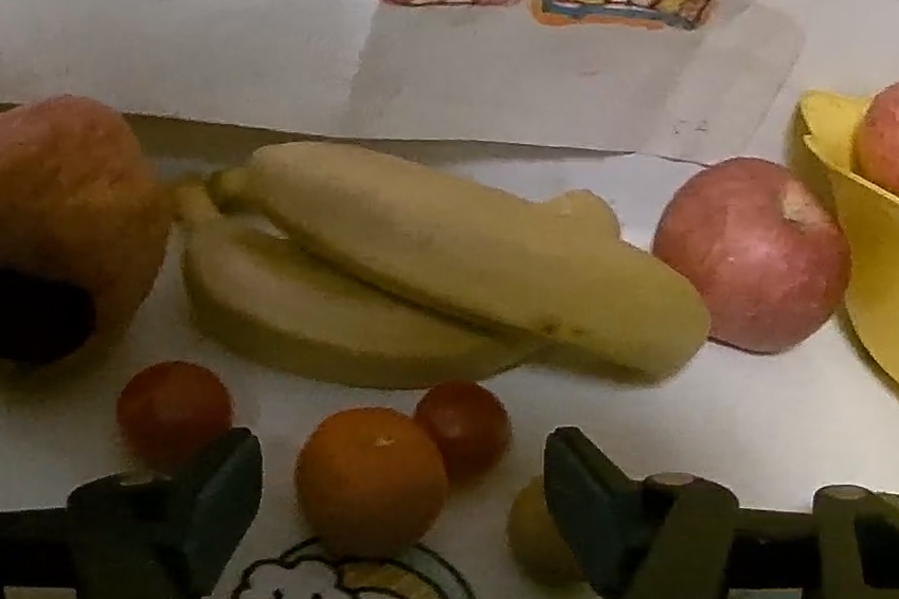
Not the length, the width: how wide is the small orange at x=367, y=474? A rough figure will do.
Answer:
3 cm.
How far from the camera would you say the small orange at x=367, y=474 is? A rough figure will do.
Answer:
16 cm.
